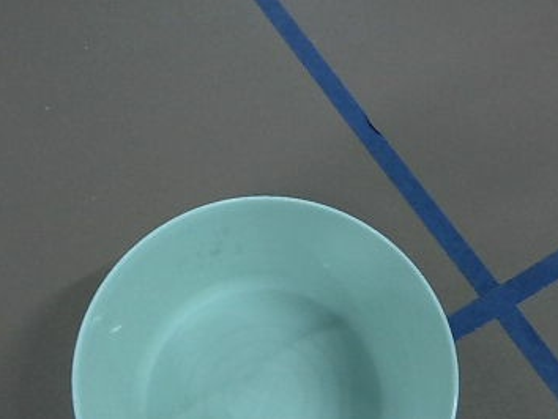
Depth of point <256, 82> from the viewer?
33.6 centimetres.
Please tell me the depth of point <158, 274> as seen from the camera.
25.5 centimetres.
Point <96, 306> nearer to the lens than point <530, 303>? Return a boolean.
True
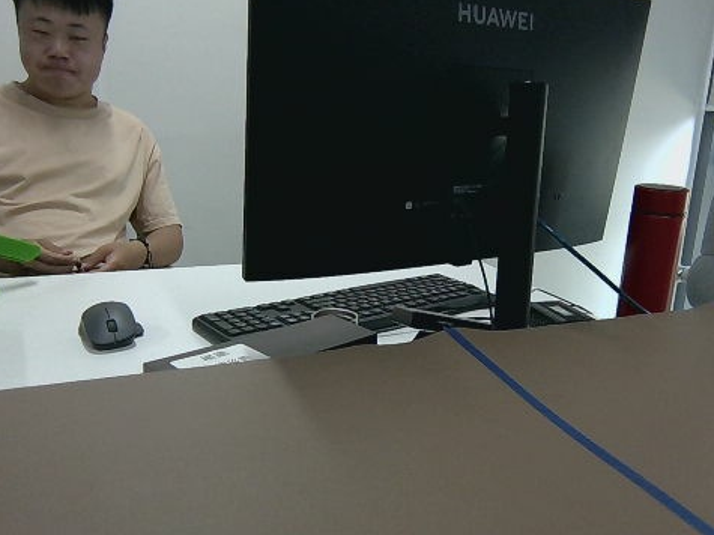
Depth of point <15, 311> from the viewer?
98.6 centimetres.
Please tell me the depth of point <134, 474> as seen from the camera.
41.3 centimetres.
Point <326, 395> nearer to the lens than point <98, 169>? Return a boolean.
True
